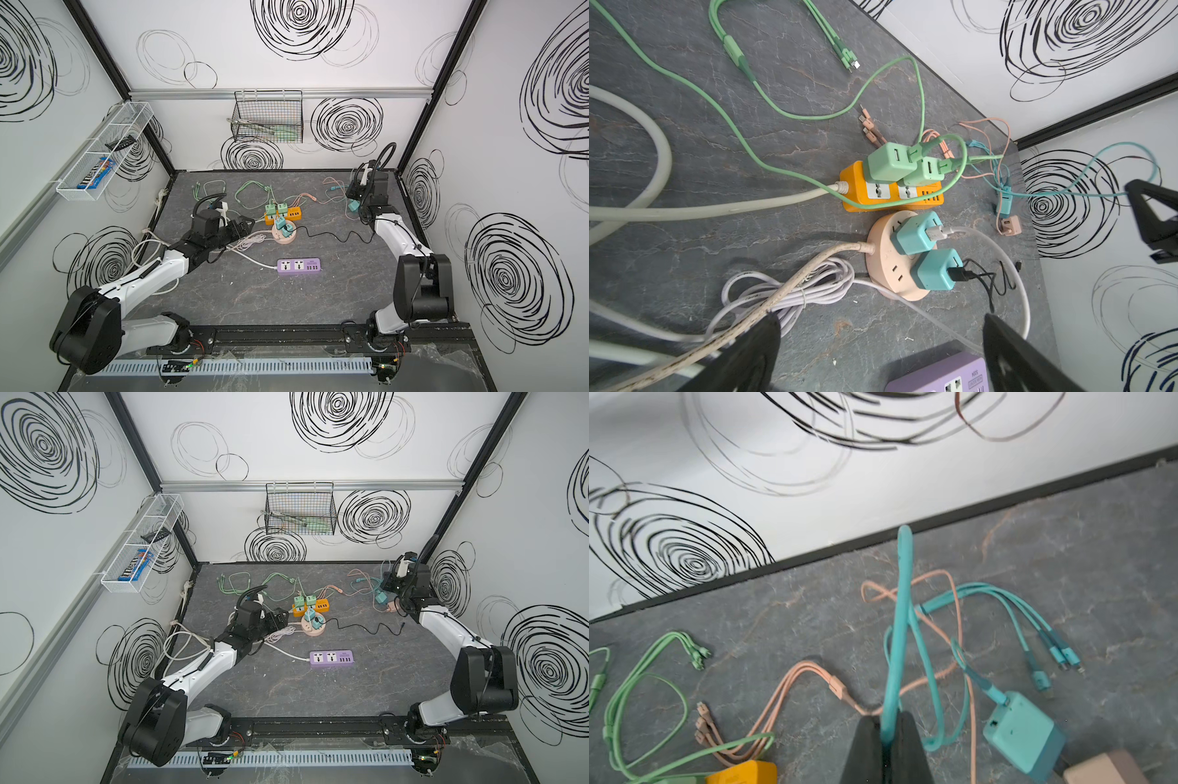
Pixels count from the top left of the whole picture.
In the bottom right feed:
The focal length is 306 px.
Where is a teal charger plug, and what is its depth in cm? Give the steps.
Location: (1022, 735)
Edges: (1007, 759), (1045, 713)
Span in the image = sqrt((1045 - 1007)^2 + (759 - 713)^2) = 60 px
Physical span: about 4.3 cm
Depth = focal length * physical span / span in the image = 306 * 4.3 / 60 = 21.9 cm
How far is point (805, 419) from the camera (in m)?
0.358
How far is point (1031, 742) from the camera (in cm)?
22.3
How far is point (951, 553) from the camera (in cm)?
38.4
